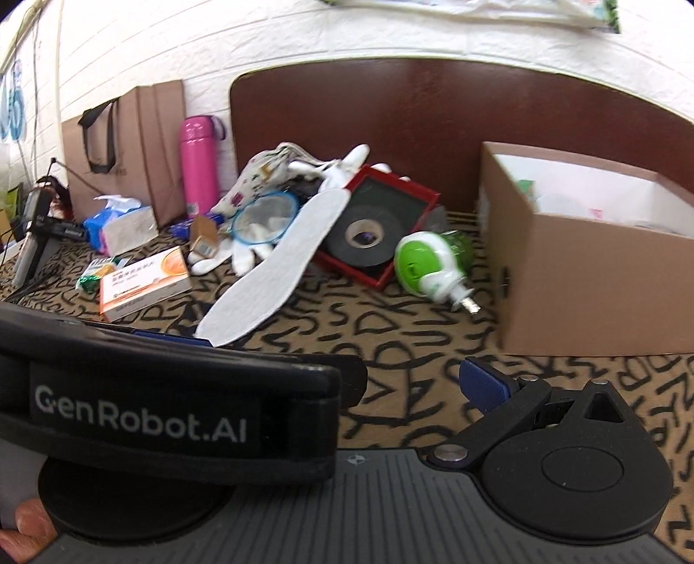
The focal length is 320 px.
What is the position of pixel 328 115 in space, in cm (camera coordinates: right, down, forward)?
(-4.0, -24.0, 42.9)

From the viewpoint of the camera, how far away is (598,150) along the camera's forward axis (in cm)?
33.9

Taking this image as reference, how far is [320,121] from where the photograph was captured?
43.6cm

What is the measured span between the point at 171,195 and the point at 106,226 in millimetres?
144

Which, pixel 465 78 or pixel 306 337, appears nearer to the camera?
pixel 306 337

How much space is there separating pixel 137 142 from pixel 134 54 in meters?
0.267

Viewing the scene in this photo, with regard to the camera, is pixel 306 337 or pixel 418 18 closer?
pixel 306 337

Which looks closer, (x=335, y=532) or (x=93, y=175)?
(x=335, y=532)

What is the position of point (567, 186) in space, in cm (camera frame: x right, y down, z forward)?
(29.3, -13.0, 36.8)

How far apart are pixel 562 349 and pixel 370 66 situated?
0.413 meters

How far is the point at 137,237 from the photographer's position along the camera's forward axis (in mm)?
439

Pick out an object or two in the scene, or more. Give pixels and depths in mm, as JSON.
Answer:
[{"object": "brown paper bag", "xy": [126, 152], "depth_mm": 435}, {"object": "tissue pack", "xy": [126, 226], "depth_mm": 416}, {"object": "orange medicine box", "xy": [143, 282], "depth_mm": 305}, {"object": "black tape roll", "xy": [362, 237], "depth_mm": 331}, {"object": "open brown cardboard box", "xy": [586, 282], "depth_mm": 178}, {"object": "dark brown board", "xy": [434, 117], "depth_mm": 394}]

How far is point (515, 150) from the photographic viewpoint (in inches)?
14.49

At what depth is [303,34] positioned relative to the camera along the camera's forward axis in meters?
0.387

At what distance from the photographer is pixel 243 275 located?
338 millimetres

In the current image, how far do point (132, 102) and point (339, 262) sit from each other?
44.7 cm

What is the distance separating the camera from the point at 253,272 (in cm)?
31.9

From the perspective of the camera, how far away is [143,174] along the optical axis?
1.432ft
